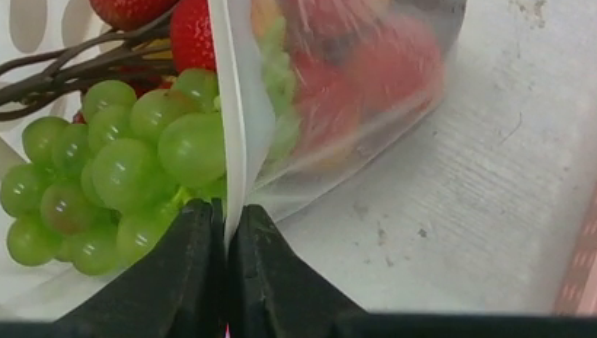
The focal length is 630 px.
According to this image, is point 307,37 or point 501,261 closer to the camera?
point 307,37

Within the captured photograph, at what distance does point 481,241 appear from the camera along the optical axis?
0.327 m

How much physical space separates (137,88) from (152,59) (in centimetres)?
1.1

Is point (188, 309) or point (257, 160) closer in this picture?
point (188, 309)

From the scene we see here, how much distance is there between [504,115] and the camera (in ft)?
1.086

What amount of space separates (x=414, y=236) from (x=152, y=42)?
0.181 m

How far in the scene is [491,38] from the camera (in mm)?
336

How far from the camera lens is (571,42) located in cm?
32.9

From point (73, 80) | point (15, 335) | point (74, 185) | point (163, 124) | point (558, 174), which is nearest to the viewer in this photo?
point (15, 335)

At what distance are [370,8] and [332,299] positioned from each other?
0.130 metres

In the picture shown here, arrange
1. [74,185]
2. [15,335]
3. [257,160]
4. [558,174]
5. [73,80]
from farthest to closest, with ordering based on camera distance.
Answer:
[558,174], [73,80], [74,185], [257,160], [15,335]

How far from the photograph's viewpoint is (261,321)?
0.082m

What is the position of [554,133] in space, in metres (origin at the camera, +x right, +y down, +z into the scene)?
(0.126, -0.018, 0.326)

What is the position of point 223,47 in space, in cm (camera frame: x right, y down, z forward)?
(-1.5, -2.5, 12.7)

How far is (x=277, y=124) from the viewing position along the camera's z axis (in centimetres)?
14.4

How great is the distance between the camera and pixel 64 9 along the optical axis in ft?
0.742

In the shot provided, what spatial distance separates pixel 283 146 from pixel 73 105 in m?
0.100

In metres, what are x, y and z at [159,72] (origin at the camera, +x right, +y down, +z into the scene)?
(-0.046, -0.032, 0.203)

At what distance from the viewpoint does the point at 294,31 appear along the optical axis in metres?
0.159

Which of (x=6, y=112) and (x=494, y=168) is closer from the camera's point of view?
(x=6, y=112)

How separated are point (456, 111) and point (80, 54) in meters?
0.198

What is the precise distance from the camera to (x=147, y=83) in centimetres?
20.5
